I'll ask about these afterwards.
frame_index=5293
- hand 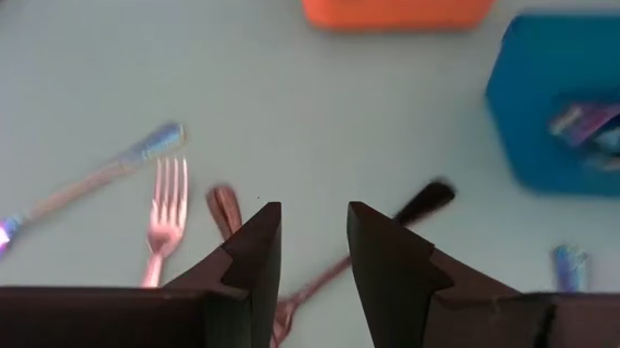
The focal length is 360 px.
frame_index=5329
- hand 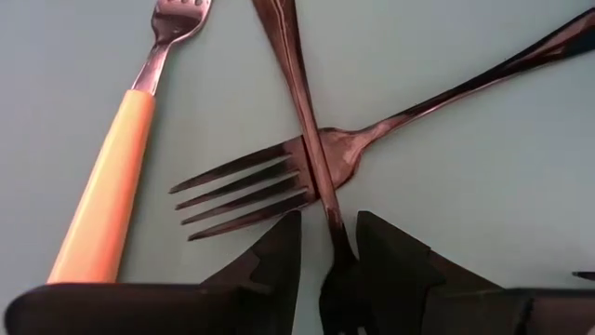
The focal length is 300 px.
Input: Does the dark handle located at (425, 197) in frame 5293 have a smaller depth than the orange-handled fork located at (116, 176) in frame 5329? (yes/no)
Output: no
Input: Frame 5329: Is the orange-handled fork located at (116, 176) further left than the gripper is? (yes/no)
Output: yes
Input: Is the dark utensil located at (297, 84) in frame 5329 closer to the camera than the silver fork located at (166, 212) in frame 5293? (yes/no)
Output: yes
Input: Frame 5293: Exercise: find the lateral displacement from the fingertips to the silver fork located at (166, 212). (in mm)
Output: 90 to the left
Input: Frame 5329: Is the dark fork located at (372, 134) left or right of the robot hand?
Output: right
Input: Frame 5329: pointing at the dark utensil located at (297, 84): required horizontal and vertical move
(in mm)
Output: 11 to the left; 46 up
